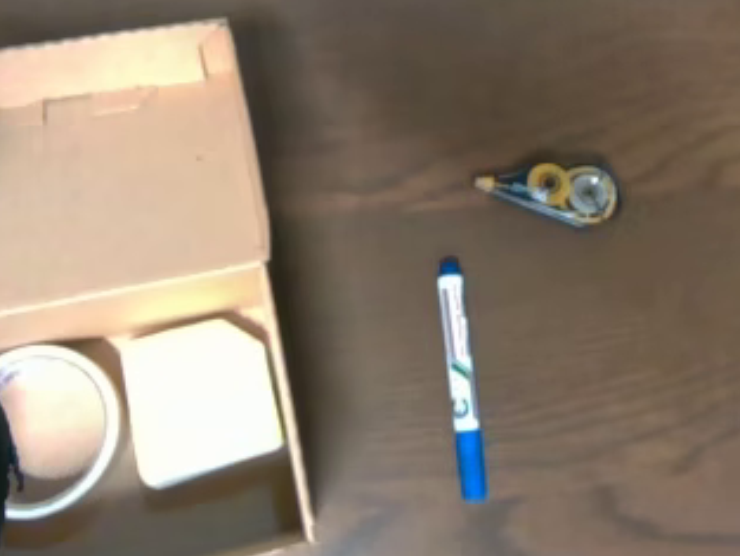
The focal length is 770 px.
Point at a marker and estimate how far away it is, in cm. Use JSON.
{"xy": [450, 278], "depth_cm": 48.1}
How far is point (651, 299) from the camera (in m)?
0.502
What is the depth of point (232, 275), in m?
0.396
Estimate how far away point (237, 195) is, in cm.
41.0
